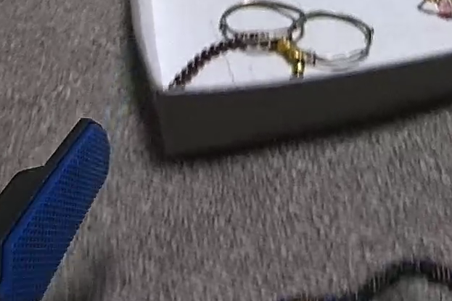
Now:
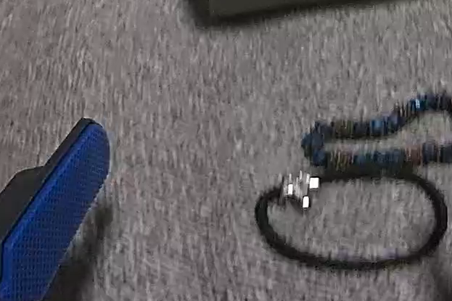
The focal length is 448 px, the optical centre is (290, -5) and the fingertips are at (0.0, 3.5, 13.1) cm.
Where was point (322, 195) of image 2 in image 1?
out of view
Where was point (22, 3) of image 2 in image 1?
out of view
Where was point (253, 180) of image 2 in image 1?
out of view
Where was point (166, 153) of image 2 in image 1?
out of view
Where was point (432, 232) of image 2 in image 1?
out of view
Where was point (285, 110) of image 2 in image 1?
[244, 281]
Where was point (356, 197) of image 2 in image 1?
out of view
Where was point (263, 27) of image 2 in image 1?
[226, 168]
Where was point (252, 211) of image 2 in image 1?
out of view
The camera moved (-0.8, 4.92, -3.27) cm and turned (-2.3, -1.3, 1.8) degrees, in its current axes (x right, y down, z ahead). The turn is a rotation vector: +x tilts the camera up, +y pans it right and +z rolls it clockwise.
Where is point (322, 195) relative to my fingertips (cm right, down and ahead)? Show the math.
Same point in image 1: out of view, so can't triangulate
Depth ≈ 13.6 cm
Right of the camera ≈ 1.0 cm
Down from the camera ≈ 6.5 cm
From the fingertips = (right, down, depth) - fingertips = (1.0, 6.5, 13.6) - (0.0, 3.5, 13.1) = (1.0, 3.0, 0.5) cm
If I closed now, would that point be between the fingertips? no
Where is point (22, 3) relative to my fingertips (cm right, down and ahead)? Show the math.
Same point in image 1: out of view, so can't triangulate
Depth ≈ 20.3 cm
Right of the camera ≈ -13.9 cm
Down from the camera ≈ 0.4 cm
From the fingertips = (right, down, depth) - fingertips = (-13.9, 0.4, 20.3) - (0.0, 3.5, 13.1) = (-13.9, -3.1, 7.2) cm
If I closed now, would that point be between the fingertips? no
